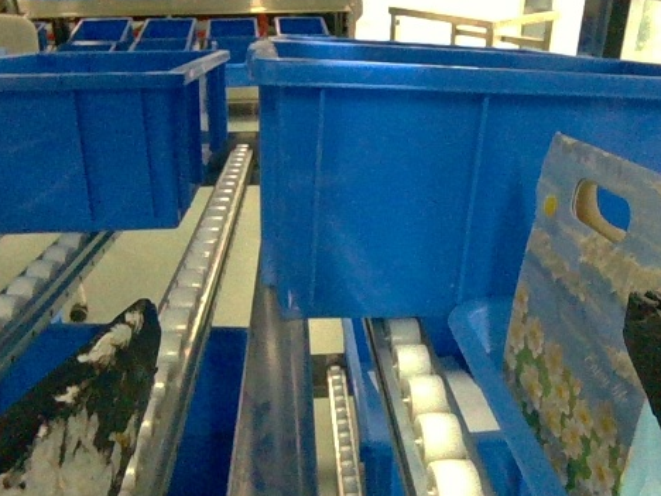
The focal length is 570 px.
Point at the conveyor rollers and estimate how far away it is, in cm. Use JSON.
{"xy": [428, 431], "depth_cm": 31.8}
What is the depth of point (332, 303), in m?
0.384
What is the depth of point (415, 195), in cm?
36.7
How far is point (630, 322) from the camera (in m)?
0.101
